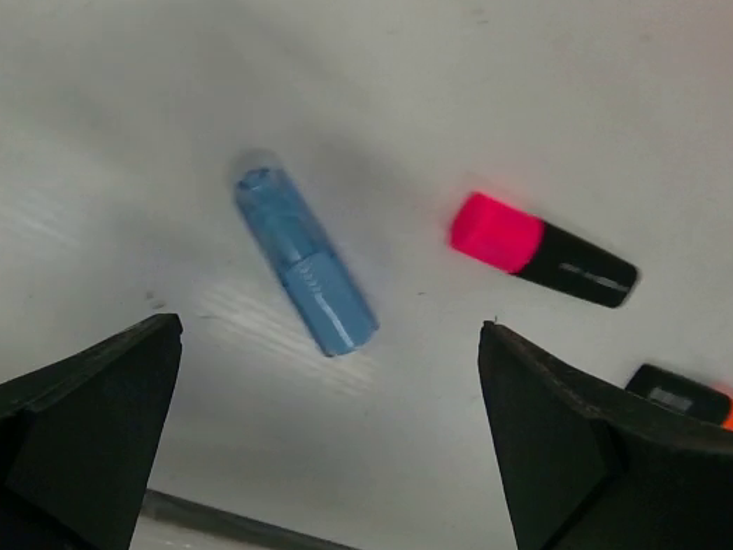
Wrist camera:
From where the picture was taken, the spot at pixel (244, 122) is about 19.2 centimeters away.
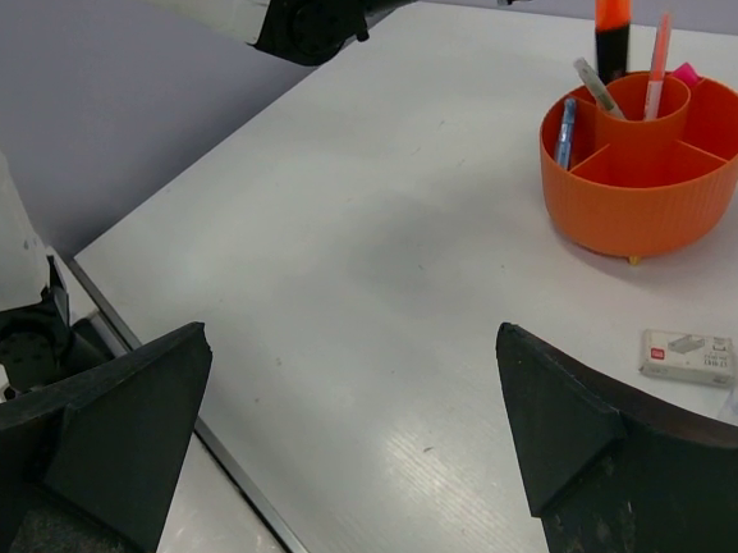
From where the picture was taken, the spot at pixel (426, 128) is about 62.4 centimeters away.
